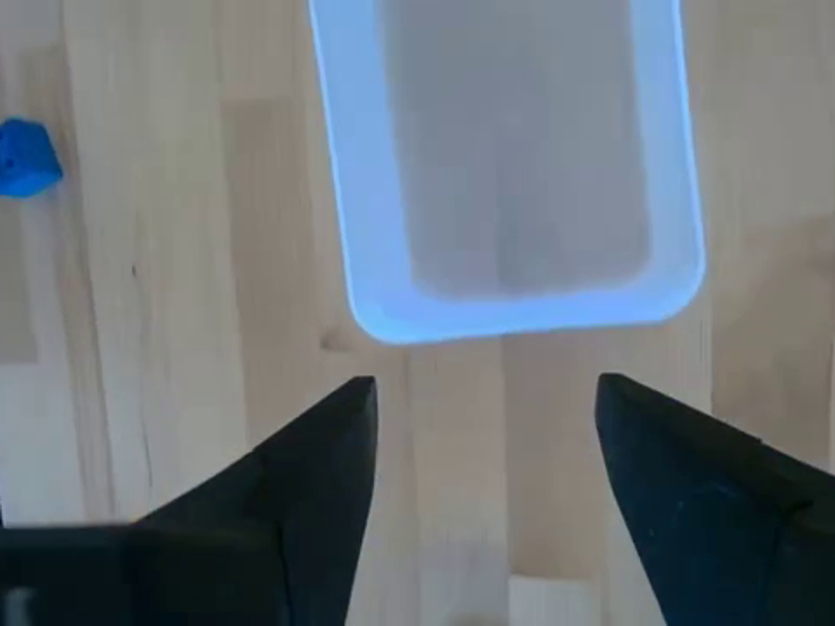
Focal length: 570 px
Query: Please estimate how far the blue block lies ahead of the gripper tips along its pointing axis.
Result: approx. 21.4 centimetres
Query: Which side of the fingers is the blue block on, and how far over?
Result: 23.7 centimetres to the left
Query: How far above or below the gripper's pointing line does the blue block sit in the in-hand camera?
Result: 2.4 centimetres up
